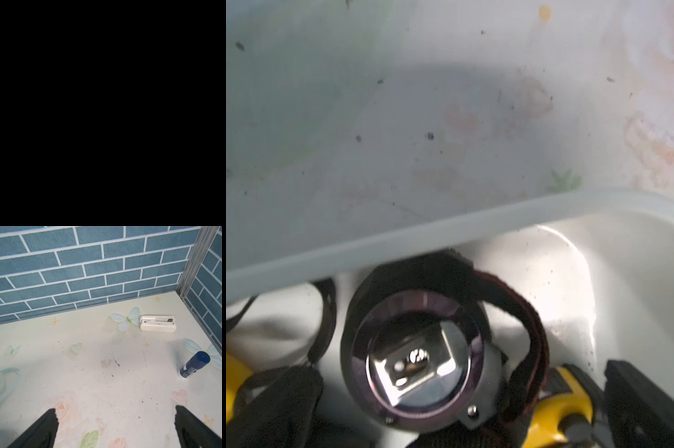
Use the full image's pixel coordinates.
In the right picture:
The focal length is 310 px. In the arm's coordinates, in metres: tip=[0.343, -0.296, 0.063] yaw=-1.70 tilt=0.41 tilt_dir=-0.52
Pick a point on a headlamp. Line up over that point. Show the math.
Headlamp: pixel (418, 366)
Spot straight below the gripper: (453, 349)
Error right in the picture ≈ -0.012 m
Error up in the picture ≈ -0.005 m
Picture right, in the arm's axes = (cos(yaw), sin(yaw)) = (cos(-1.70), sin(-1.70)) = (-0.129, -0.992)
Picture up, in the arm's axes = (-sin(yaw), cos(yaw)) = (0.992, -0.129)
Move = error right * picture right + error up * picture up = -0.012 * (-0.129, -0.992) + (-0.005) * (0.992, -0.129) = (-0.003, 0.013) m
Target = tip + move = (0.343, -0.296) + (-0.003, 0.013) = (0.340, -0.283) m
Distance to move = sqrt((-0.003)^2 + 0.013^2) = 0.013 m
Lined up before the move (within 0.02 m)? 0.013 < 0.02, so yes
